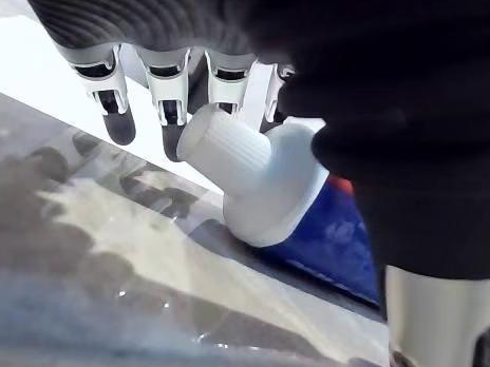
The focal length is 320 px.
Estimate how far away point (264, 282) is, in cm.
10.0
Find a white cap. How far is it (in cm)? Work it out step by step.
Location: (220, 146)
Edge pixels: (186, 128), (261, 174)
Span in the image = sqrt((261 - 186)^2 + (174 - 128)^2) = 88 px
Actual span ≈ 3.2 cm
Distance = focal length * actual span / span in the image = 320 * 3.2 / 88 = 11.6 cm
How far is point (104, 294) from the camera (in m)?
0.072
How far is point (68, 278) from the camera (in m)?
0.076
